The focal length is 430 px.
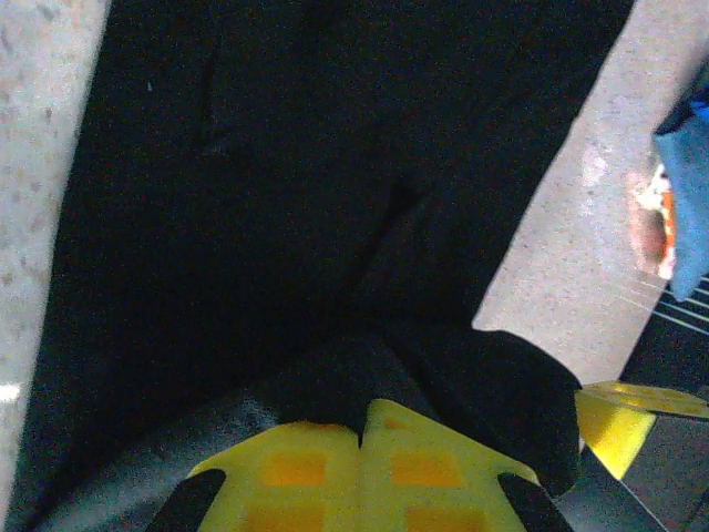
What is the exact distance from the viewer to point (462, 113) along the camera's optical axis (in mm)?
221

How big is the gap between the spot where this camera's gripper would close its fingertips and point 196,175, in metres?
0.11

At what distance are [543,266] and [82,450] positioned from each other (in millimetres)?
336

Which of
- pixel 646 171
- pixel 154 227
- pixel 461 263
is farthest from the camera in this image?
pixel 646 171

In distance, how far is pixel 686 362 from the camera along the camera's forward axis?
64.0cm

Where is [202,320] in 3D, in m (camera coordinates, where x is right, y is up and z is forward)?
(-0.062, -0.023, 0.176)

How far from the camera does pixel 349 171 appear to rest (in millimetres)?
194

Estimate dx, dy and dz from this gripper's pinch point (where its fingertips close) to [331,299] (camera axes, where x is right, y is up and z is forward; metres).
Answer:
(-0.013, 0.017, 0.124)

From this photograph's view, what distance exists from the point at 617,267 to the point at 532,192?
0.862ft

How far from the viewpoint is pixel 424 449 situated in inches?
2.77

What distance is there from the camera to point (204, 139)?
0.15m

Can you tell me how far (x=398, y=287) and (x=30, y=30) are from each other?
0.19 meters

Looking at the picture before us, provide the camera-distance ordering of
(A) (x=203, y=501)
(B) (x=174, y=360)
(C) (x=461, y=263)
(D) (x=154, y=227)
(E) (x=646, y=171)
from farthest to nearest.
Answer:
(E) (x=646, y=171)
(C) (x=461, y=263)
(B) (x=174, y=360)
(D) (x=154, y=227)
(A) (x=203, y=501)

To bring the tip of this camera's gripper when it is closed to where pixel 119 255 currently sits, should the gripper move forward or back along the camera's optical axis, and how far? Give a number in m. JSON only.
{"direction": "forward", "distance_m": 0.053}

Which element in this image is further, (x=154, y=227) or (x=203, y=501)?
(x=154, y=227)

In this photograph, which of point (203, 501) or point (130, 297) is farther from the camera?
point (130, 297)

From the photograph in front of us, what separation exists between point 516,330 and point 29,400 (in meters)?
0.34

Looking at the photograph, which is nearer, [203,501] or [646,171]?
[203,501]

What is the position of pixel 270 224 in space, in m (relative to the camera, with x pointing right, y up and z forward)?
(-0.035, 0.017, 0.179)

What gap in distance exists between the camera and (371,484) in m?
0.06

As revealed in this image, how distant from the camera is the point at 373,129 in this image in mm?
194

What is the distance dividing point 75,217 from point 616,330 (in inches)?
24.46

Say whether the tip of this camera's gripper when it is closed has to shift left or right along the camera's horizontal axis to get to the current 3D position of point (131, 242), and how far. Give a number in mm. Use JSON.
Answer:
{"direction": "left", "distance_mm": 78}

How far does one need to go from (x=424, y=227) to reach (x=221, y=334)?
0.405ft

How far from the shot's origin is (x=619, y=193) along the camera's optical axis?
40.6cm

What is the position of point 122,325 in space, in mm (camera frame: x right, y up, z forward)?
(-85, -22, 157)

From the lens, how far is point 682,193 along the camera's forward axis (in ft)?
1.38
